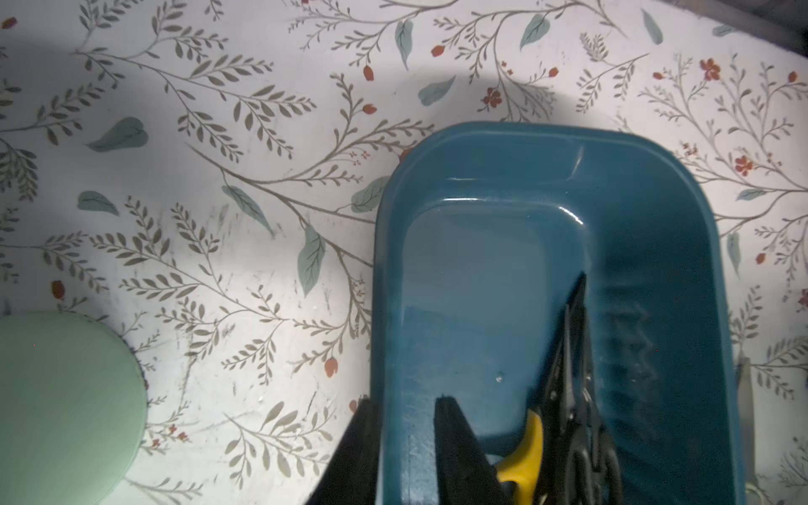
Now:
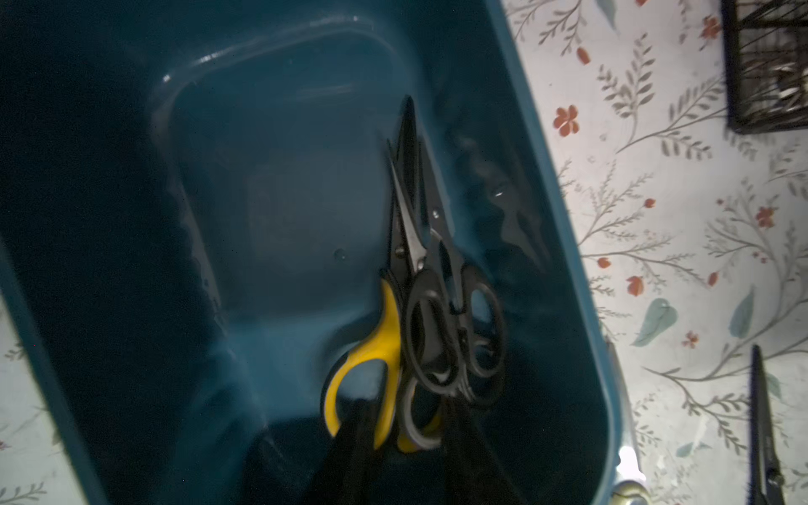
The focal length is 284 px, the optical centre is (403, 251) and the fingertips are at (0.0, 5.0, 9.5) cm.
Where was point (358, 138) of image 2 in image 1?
[534, 288]
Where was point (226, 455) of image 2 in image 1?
out of view
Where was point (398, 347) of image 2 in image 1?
[536, 479]
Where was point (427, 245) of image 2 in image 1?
[577, 399]
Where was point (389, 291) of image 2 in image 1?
[539, 425]
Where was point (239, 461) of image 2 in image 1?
out of view
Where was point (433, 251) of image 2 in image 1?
[582, 407]
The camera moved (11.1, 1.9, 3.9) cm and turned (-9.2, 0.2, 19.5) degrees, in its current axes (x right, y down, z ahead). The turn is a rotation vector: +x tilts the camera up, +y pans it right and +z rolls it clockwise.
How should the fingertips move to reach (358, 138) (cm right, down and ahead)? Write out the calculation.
Match in image 1: (534, 288)
Lens distortion: small
Without the rotation = (534, 288) rotated by (9.2, -0.2, -19.5) degrees = (531, 197)
Parallax in x = 531 - 358 = 173 px
Pixels from centre = 531 - 403 = 128 px
Depth = (focal length · move right - pixels from centre · move ahead) / parallax = (284 · 11.1 - 128 · 3.9) / 173 = (3152.4 - 499.2) / 173 = 2653.2 / 173 = 15.3 cm
Right of the camera ≈ -2.4 cm
Down from the camera ≈ -5.7 cm
From the fingertips = (right, down, depth) - fingertips = (-2.4, -5.7, 15.3) - (0.0, 5.0, 9.5) = (-2.4, -10.7, 5.8) cm
Between the fingers? no
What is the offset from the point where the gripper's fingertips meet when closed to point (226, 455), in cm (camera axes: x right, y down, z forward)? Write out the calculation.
Match in image 1: out of view, so can't triangulate
Depth by eye ≈ 13.0 cm
Right of the camera ≈ -8.2 cm
Down from the camera ≈ 8.8 cm
From the fingertips = (right, down, depth) - fingertips = (-8.2, 8.8, 13.0) - (0.0, 5.0, 9.5) = (-8.2, 3.8, 3.5) cm
Between the fingers? no
